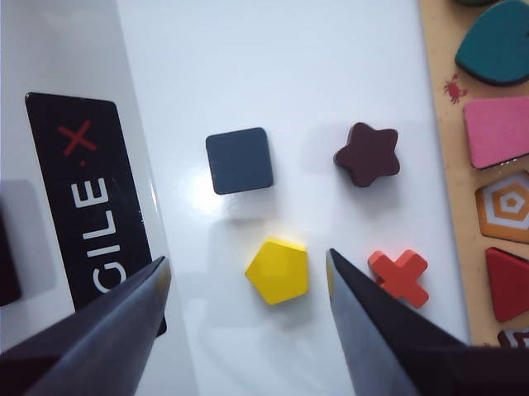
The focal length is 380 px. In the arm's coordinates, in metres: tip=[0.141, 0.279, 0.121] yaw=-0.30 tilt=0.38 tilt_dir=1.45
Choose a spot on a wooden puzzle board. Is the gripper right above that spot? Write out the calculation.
Wooden puzzle board: pixel (447, 20)
Spot straight below the gripper: (258, 234)
Offset right in the picture ≈ 0.085 m
Offset up in the picture ≈ 0.115 m
Picture right, in the arm's axes = (cos(yaw), sin(yaw)) = (cos(-0.30), sin(-0.30)) = (0.955, -0.296)
Picture up, in the arm's axes = (-sin(yaw), cos(yaw)) = (0.296, 0.955)
Move = offset right * picture right + offset up * picture up = 0.085 * (0.955, -0.296) + 0.115 * (0.296, 0.955) = (0.115, 0.085) m
New position = tip + move = (0.141, 0.279) + (0.115, 0.085) = (0.256, 0.364) m
Length of the move = sqrt(0.115^2 + 0.085^2) = 0.143 m
Lined up (within 0.02 m)? 0.143 >= 0.02, so no
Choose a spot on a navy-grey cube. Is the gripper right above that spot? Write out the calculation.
Navy-grey cube: pixel (240, 153)
Spot straight below the gripper: (258, 234)
Offset right in the picture ≈ -0.012 m
Offset up in the picture ≈ 0.043 m
Picture right, in the arm's axes = (cos(yaw), sin(yaw)) = (cos(-0.30), sin(-0.30)) = (0.955, -0.296)
Picture up, in the arm's axes = (-sin(yaw), cos(yaw)) = (0.296, 0.955)
Move = offset right * picture right + offset up * picture up = -0.012 * (0.955, -0.296) + 0.043 * (0.296, 0.955) = (0.001, 0.045) m
New position = tip + move = (0.141, 0.279) + (0.001, 0.045) = (0.142, 0.324) m
Length of the move = sqrt(0.001^2 + 0.045^2) = 0.045 m
Lined up (within 0.02 m)? 0.045 >= 0.02, so no
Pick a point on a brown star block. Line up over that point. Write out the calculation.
Brown star block: pixel (368, 157)
Spot straight below the gripper: (258, 234)
Offset right in the picture ≈ 0.053 m
Offset up in the picture ≈ 0.046 m
Picture right, in the arm's axes = (cos(yaw), sin(yaw)) = (cos(-0.30), sin(-0.30)) = (0.955, -0.296)
Picture up, in the arm's axes = (-sin(yaw), cos(yaw)) = (0.296, 0.955)
Move = offset right * picture right + offset up * picture up = 0.053 * (0.955, -0.296) + 0.046 * (0.296, 0.955) = (0.064, 0.028) m
New position = tip + move = (0.141, 0.279) + (0.064, 0.028) = (0.205, 0.307) m
Length of the move = sqrt(0.064^2 + 0.028^2) = 0.070 m
Lined up to begin with (within 0.02 m)? 0.070 >= 0.02, so no
